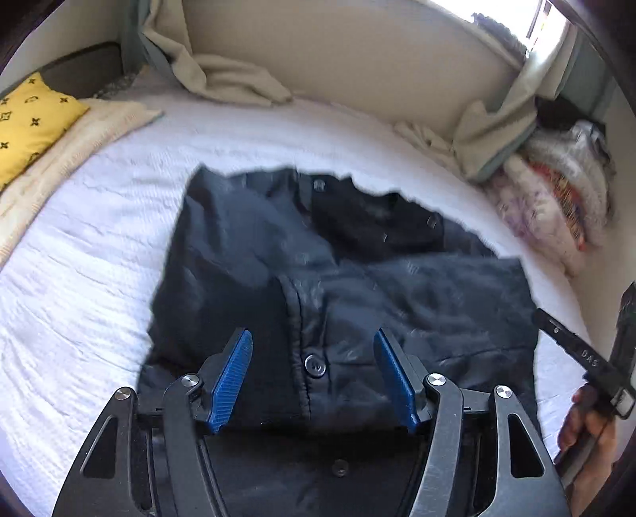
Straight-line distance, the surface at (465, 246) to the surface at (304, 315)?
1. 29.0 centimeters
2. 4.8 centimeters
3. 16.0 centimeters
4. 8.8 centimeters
1
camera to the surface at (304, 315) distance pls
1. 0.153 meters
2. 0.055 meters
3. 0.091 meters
1
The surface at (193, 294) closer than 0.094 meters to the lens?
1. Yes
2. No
2
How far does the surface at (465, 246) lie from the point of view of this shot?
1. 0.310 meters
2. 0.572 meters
1
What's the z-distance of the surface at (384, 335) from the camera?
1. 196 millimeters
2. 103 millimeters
2
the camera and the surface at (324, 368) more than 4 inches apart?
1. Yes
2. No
1
